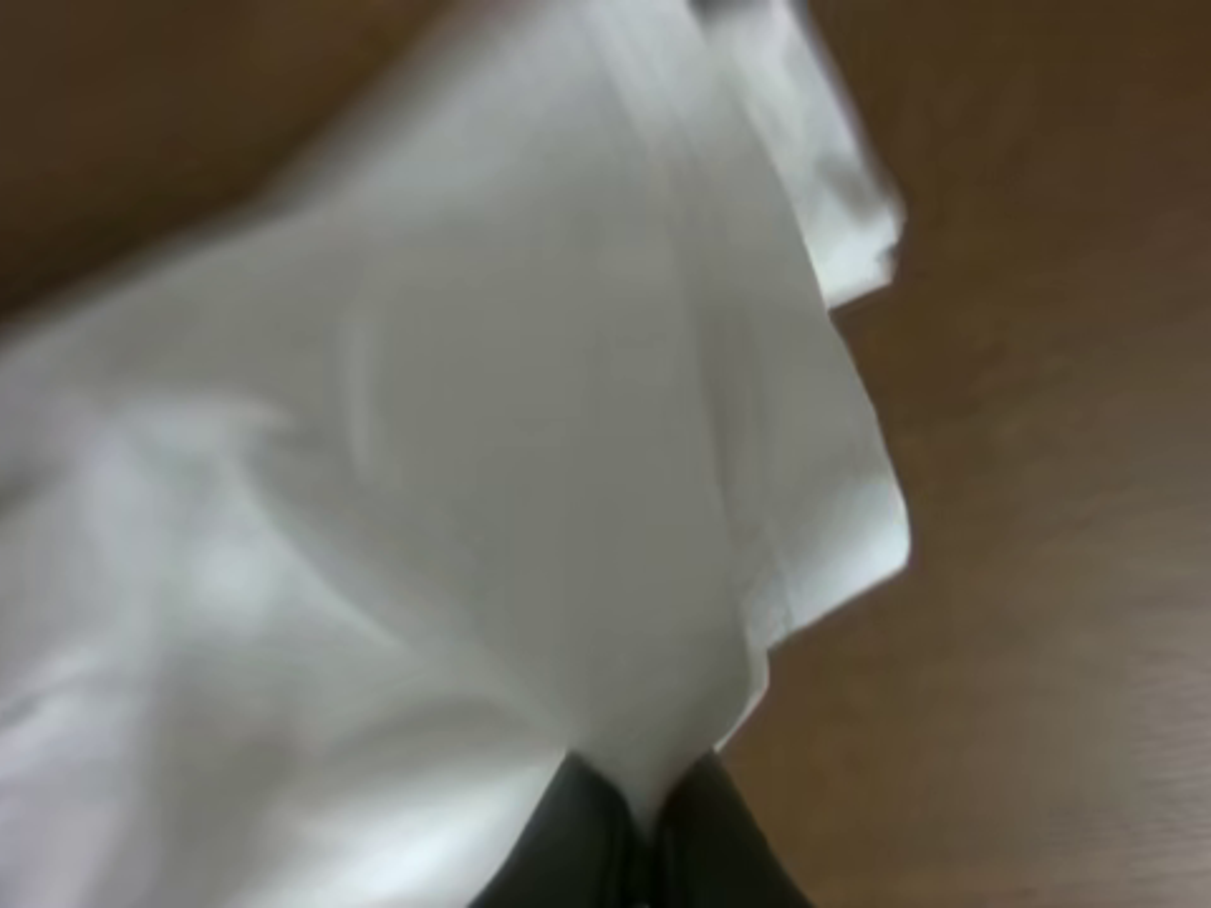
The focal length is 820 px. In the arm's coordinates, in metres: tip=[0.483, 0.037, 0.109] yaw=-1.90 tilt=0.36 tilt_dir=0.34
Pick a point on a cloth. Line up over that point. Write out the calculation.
Cloth: pixel (369, 520)
Spot straight below the gripper: (743, 525)
Offset right in the image ≈ -0.102 m
Offset up in the image ≈ -0.005 m
Image right, in the arm's axes = (cos(yaw), sin(yaw)) = (cos(-1.90), sin(-1.90)) = (-0.323, -0.946)
Image up, in the arm's axes = (-sin(yaw), cos(yaw)) = (0.946, -0.323)
Move = offset right × image right + offset up × image up = -0.102 × (-0.323, -0.946) + (-0.005) × (0.946, -0.323) = (0.028, 0.098) m
New position = tip + move = (0.483, 0.037) + (0.028, 0.098) = (0.511, 0.135) m
Length of the move = √(0.028² + 0.098²) = 0.102 m
Lined up before moving (within 0.02 m)? 0.102 ≥ 0.02, so no
